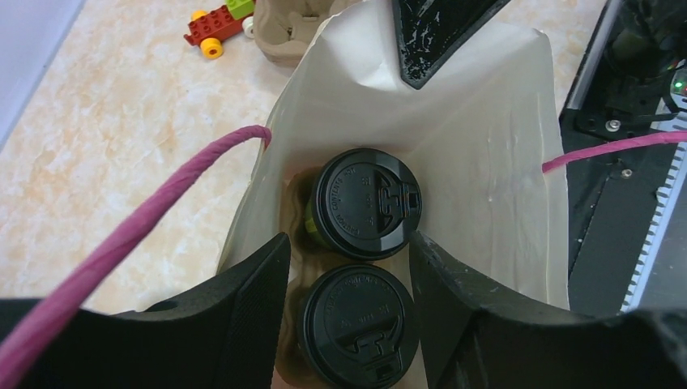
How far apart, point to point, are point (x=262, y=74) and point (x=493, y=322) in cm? 47.2
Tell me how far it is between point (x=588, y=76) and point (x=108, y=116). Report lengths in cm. 63.2
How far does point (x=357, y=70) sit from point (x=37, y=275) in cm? 55.5
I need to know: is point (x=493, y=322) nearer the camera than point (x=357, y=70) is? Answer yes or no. yes
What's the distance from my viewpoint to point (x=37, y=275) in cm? 47.5
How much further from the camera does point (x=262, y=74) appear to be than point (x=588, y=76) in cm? 7.6
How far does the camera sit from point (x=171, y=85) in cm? 49.4
